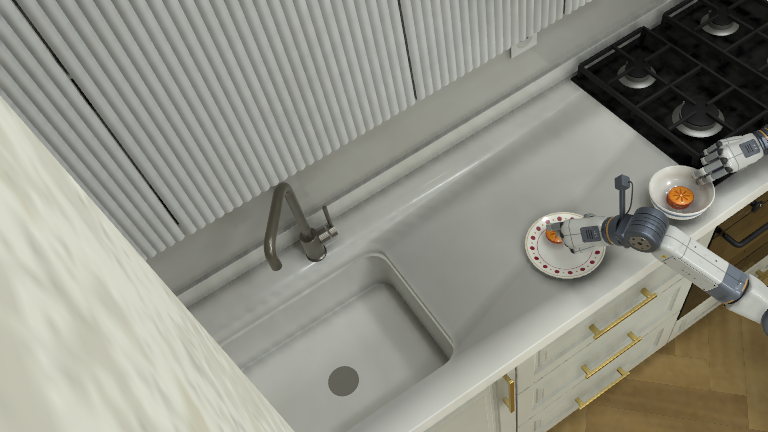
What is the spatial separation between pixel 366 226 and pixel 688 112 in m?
0.874

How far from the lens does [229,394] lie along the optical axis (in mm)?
419

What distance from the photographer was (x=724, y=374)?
227.1 centimetres

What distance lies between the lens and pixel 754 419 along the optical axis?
2175mm

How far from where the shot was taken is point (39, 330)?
17.6cm

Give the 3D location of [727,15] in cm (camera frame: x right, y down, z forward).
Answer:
(96.7, -56.4, 189.5)

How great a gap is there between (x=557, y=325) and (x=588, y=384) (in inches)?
26.61

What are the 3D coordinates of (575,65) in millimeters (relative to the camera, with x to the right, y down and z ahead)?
(538, -423, 1891)

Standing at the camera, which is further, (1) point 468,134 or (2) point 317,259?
(1) point 468,134

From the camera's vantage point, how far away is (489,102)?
1812 millimetres

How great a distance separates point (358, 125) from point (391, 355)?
2.626 ft

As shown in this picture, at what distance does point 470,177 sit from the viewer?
176.3cm

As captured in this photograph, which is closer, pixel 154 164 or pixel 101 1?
pixel 101 1

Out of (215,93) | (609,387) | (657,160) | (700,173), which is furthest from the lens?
(609,387)

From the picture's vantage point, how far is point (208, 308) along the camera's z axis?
5.463 ft

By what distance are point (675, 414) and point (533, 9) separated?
163.2 cm

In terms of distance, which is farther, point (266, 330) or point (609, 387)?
point (609, 387)

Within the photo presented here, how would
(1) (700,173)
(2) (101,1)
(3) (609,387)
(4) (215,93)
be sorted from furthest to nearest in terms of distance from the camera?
1. (3) (609,387)
2. (1) (700,173)
3. (4) (215,93)
4. (2) (101,1)

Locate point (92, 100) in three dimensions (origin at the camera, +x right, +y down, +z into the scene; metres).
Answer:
(-0.356, -0.141, 0.822)

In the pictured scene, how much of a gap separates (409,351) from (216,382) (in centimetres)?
135.6

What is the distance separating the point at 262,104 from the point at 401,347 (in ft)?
3.079

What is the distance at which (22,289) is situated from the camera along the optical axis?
18.2 centimetres

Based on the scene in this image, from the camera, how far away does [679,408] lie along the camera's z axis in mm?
2233
